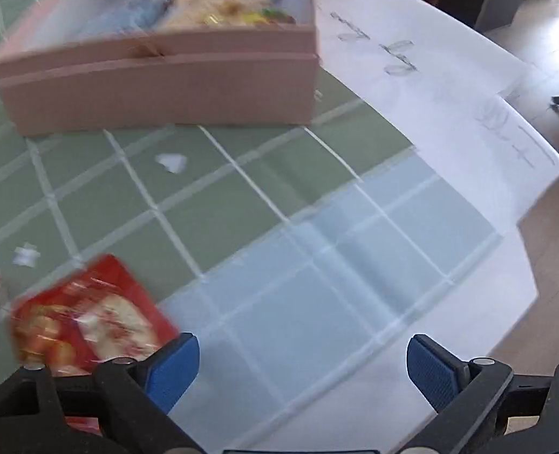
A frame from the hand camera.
Estimate the camera's range to pixel <488, 123>. Use mm. -> 246
Which one is deeper in the image, pixel <445, 417> or pixel <39, 75>? -> pixel <39, 75>
Check whether the distance from the camera to pixel <520, 136> exceeds 100 millimeters. Return a boolean. -> true
Let me know the depth of pixel <212, 100>. Use mm. -> 223
Depth reading at pixel <462, 247>? Use mm. -> 201
What distance is there between pixel <520, 136> and pixel <226, 88>? Use mm. -> 197
